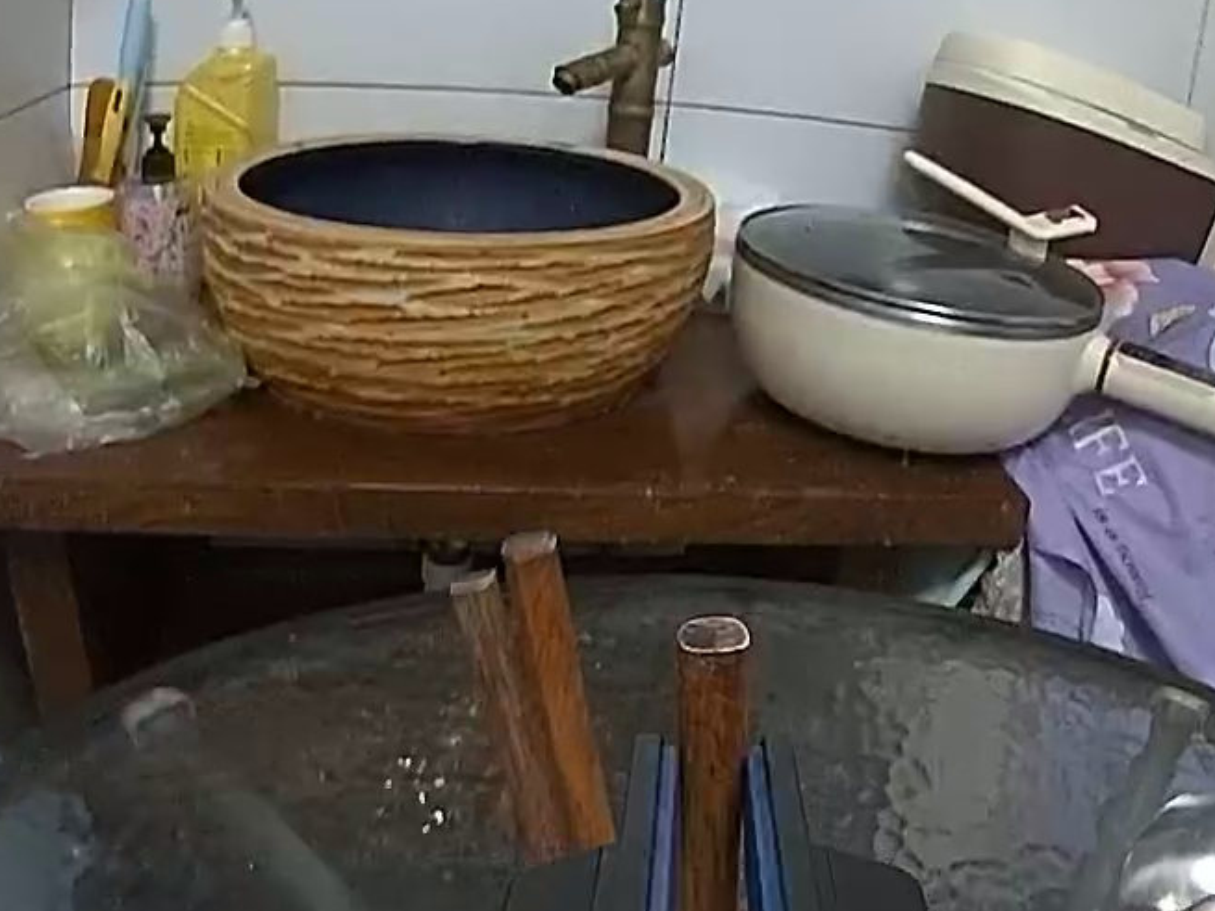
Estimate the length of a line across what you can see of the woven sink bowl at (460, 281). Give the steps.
Real span ≈ 34.7 cm
Opposite edges: (203, 285), (703, 285)
Span in pixels = 703 − 203 = 500 px
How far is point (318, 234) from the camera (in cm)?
65.4
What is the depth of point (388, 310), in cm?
67.0
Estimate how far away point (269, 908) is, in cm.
37.7
